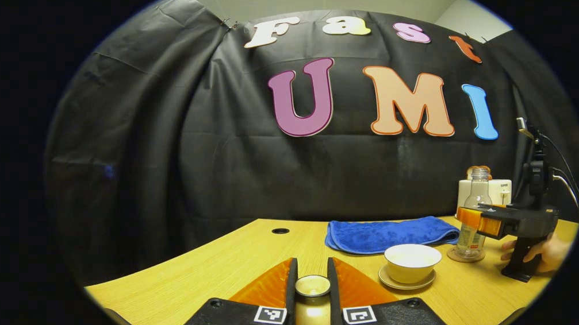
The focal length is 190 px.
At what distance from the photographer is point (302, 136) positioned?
0.64m

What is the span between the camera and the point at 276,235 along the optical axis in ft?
1.54

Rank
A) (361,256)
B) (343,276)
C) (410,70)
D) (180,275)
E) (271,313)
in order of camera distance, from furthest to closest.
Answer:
(410,70)
(361,256)
(180,275)
(343,276)
(271,313)

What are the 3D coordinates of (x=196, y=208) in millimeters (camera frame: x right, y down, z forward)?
(-346, 179, 598)

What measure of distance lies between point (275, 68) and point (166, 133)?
0.53m

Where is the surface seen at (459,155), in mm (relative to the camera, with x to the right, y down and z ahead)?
(598, -50, 450)

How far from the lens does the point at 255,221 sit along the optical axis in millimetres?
630

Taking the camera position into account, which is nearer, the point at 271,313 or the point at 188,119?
the point at 271,313

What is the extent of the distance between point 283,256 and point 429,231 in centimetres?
35.1

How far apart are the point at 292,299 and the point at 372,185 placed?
0.57 m

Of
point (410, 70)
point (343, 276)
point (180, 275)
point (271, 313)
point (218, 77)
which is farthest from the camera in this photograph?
point (218, 77)

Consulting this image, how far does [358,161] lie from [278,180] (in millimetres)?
295

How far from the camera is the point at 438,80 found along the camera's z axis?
48.3cm

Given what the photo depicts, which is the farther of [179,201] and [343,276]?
[179,201]

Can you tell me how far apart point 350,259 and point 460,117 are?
69.3cm

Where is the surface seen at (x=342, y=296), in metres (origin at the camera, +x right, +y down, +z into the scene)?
(0.028, 0.085, 0.075)

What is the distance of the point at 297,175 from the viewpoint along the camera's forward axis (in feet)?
2.14

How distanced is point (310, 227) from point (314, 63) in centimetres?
62.3

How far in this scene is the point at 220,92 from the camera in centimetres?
68.9

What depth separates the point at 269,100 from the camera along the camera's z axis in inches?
27.93

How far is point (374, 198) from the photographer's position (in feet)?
1.87

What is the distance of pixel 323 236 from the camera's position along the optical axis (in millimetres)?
444

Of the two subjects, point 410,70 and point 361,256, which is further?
point 410,70
